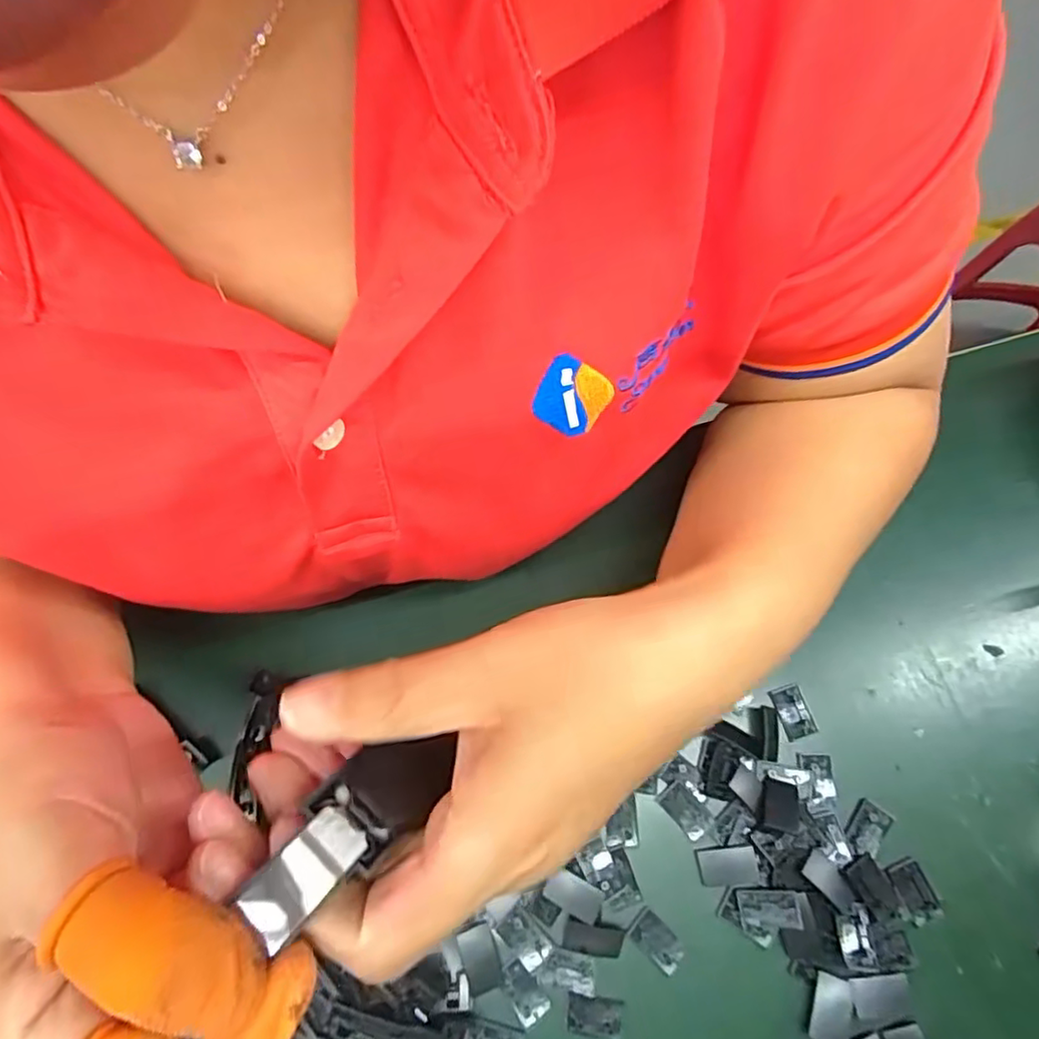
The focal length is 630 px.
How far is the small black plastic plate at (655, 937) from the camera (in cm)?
28.4
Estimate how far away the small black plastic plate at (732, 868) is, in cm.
29.2
